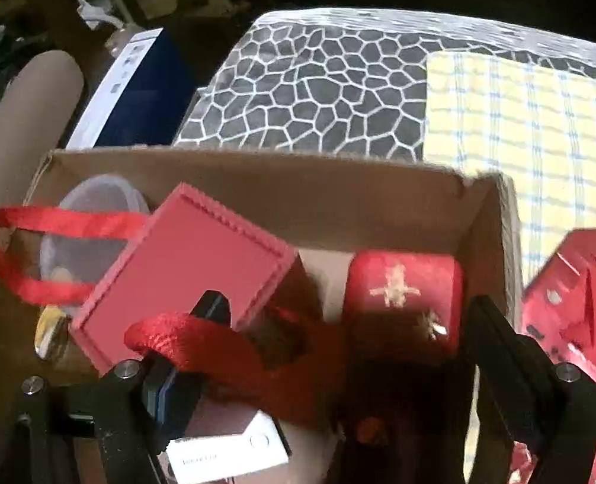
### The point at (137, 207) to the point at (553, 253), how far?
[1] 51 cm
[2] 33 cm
[2]

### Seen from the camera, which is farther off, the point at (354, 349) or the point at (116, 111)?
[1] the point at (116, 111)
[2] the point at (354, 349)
[1]

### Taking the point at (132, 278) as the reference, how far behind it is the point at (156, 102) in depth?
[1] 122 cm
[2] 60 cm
[2]

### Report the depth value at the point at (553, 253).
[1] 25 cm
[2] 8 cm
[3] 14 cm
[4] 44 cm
[1]

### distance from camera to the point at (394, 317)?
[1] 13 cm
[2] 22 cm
[2]

